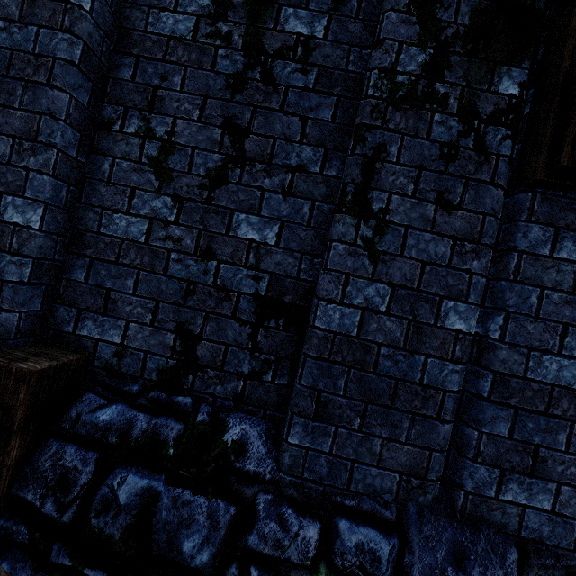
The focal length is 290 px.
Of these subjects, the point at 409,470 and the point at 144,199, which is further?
the point at 144,199

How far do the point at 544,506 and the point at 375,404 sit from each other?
1149 millimetres

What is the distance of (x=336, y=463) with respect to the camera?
5.81 ft

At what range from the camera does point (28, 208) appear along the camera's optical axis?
188 centimetres

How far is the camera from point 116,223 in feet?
7.04

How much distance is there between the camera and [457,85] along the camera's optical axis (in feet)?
5.80

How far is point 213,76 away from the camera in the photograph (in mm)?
2129

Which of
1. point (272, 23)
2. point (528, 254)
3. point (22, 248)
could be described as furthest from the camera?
point (272, 23)

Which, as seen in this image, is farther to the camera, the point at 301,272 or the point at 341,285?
the point at 301,272

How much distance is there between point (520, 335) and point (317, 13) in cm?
260

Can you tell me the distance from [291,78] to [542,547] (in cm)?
344

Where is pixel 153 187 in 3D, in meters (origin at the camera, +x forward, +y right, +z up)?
(2.14, -1.00, 0.75)

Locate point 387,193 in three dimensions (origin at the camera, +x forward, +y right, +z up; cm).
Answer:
(178, 61, 59)

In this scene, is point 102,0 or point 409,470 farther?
point 102,0

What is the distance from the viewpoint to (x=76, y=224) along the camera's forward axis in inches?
85.0

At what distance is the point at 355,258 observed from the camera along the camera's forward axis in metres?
1.78

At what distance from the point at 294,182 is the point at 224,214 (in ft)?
1.85

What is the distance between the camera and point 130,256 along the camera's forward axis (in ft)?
7.02

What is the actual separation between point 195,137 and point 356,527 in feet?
9.00

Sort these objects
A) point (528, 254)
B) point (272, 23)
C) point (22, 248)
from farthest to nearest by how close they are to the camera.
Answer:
point (272, 23) → point (22, 248) → point (528, 254)

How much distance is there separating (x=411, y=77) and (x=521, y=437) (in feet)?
7.51

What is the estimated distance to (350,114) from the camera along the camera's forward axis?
208 cm

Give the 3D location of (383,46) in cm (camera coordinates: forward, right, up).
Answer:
(179, 60, 150)
